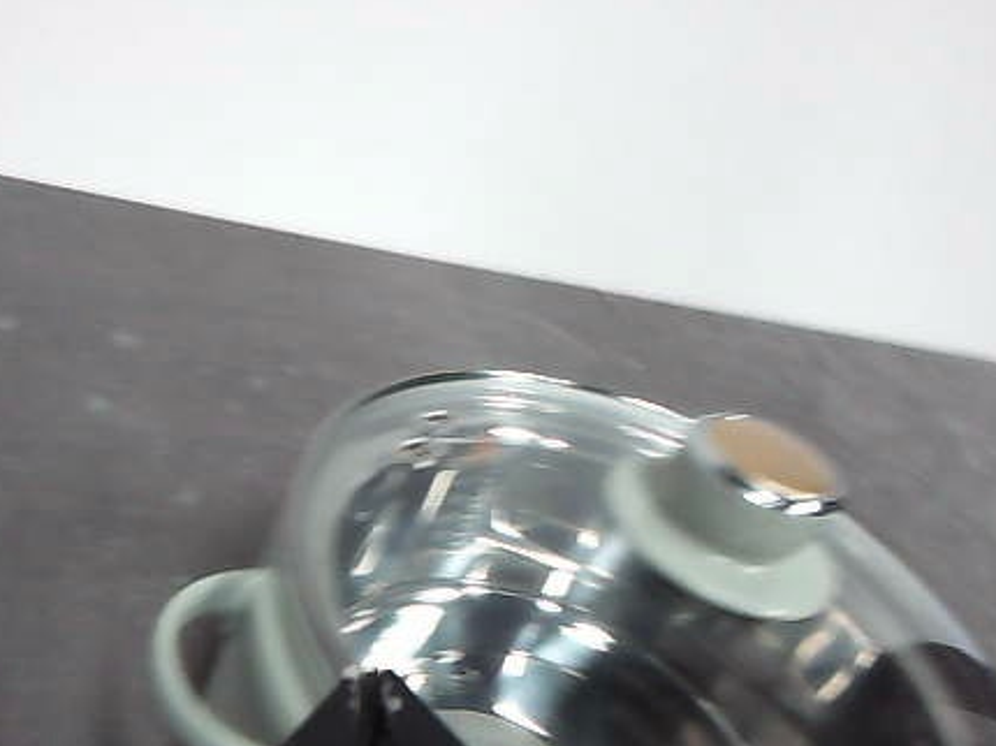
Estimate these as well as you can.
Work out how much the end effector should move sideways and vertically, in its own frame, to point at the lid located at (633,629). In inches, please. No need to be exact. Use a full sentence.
Aligning the claw with the lid located at (633,629) in the gripper frame takes 4 inches right and 5 inches down.
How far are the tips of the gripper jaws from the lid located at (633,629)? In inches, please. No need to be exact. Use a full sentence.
The lid located at (633,629) is located 11 inches from the end effector's fingertips.
